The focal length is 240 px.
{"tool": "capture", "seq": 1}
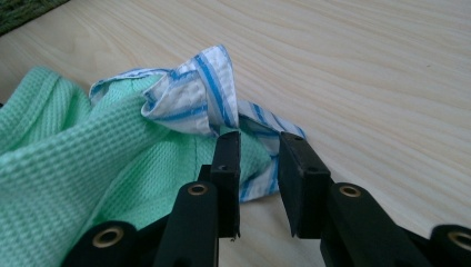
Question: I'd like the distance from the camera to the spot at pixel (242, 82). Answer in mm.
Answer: The spot at pixel (242, 82) sits about 176mm away.

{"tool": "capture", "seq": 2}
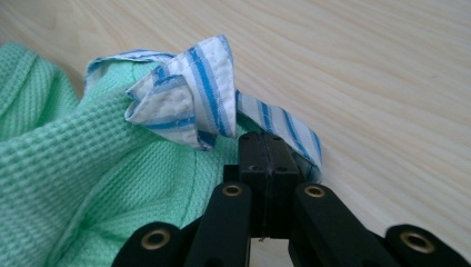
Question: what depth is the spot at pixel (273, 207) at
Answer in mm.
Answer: The camera is 75mm from the spot at pixel (273, 207).

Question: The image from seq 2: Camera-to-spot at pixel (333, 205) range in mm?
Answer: 63mm or so.

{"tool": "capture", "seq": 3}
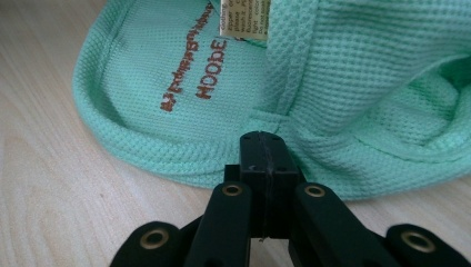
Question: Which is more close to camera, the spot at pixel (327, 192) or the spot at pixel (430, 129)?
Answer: The spot at pixel (327, 192).

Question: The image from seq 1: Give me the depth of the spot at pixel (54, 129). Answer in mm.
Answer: 141mm from the camera.

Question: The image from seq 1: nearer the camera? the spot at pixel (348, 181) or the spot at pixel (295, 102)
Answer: The spot at pixel (348, 181) is nearer.

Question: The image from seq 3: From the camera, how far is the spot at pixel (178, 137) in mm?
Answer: I'd say 125mm.

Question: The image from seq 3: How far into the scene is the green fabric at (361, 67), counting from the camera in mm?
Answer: The green fabric at (361, 67) sits about 83mm away.

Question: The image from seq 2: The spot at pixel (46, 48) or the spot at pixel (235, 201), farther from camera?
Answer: I'd go with the spot at pixel (46, 48).

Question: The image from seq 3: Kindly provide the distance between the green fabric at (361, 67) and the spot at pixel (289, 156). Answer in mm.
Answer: Looks like 40mm.

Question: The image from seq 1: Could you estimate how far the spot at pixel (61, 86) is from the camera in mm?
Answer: Estimated at 156mm.

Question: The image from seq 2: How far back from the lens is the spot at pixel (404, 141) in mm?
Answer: 138mm, roughly.

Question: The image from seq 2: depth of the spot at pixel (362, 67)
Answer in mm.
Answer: About 165mm from the camera.

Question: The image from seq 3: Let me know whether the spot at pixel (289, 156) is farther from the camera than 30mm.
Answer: Yes.

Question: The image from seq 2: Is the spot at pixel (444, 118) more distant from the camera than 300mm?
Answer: No.

